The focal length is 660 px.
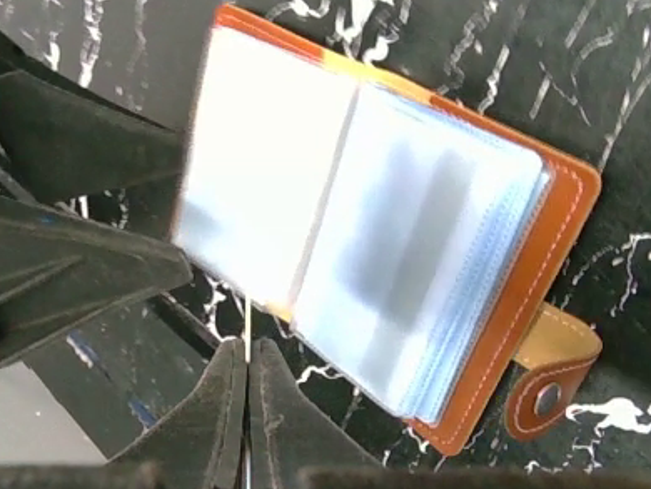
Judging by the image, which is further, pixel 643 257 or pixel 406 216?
pixel 406 216

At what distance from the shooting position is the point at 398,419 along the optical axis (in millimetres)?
241

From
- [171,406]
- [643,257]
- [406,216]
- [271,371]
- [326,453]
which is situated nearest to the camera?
[326,453]

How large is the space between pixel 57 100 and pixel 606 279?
204 mm

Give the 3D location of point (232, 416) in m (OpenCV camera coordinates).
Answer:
(-0.014, 0.025, 0.095)

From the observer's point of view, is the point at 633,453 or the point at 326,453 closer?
the point at 326,453

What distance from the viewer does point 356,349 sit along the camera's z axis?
22.8 centimetres

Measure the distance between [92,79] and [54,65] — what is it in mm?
39

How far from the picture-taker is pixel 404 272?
21.3cm

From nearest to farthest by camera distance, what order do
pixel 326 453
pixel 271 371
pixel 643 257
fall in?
pixel 326 453, pixel 271 371, pixel 643 257

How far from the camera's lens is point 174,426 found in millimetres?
90

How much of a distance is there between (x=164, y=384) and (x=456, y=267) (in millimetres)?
199

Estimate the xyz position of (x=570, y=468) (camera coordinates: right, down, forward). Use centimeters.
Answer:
(7.4, 6.8, 20.3)

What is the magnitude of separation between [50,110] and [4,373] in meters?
0.297

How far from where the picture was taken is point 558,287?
0.197m

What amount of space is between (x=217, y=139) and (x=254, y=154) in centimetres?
1.7

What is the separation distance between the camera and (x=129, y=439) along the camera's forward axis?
36.4 cm

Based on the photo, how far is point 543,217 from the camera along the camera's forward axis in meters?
0.186

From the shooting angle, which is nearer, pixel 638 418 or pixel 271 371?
pixel 271 371

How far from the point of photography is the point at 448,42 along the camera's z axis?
206 millimetres

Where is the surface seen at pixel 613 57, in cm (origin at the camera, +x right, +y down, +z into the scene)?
(7.4, -4.8, 17.9)

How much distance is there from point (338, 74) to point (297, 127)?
23 millimetres

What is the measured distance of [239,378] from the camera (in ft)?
0.374
